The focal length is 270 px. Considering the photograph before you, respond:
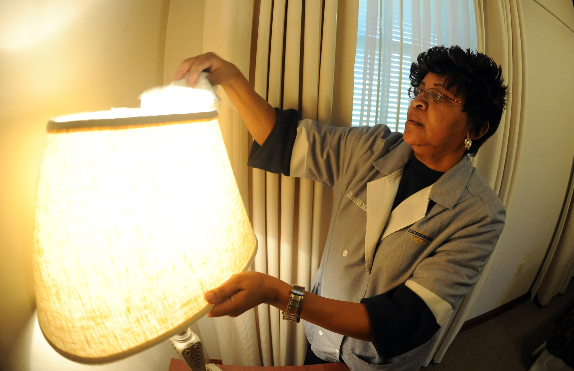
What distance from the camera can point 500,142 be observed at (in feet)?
4.78

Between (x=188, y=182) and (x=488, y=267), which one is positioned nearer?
(x=188, y=182)

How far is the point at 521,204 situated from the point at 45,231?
2656 mm

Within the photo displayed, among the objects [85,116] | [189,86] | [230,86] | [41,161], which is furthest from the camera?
[230,86]

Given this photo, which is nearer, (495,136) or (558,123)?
(495,136)

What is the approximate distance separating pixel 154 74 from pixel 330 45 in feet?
2.12

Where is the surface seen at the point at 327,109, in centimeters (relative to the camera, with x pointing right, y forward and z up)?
(15, 102, 29)

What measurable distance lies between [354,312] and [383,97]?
0.92 metres

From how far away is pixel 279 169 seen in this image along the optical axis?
0.93 m

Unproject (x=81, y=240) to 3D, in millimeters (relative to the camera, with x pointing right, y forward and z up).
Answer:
(-260, 337, -70)

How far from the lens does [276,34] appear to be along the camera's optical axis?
938 millimetres

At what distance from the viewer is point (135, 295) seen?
0.37 m

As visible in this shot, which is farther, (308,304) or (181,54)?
(181,54)

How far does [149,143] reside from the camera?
362 mm

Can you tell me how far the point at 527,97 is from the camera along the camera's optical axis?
171 centimetres

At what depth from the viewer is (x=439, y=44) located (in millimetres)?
1282

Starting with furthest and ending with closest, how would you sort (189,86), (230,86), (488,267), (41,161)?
(488,267) > (230,86) > (189,86) > (41,161)

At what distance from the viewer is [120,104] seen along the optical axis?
796mm

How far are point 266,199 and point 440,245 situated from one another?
2.10 ft

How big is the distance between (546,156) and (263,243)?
7.52 ft

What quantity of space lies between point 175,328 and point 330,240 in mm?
722

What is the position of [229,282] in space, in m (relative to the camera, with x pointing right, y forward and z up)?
(-0.11, 0.49, -0.18)

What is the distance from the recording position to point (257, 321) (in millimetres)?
1284
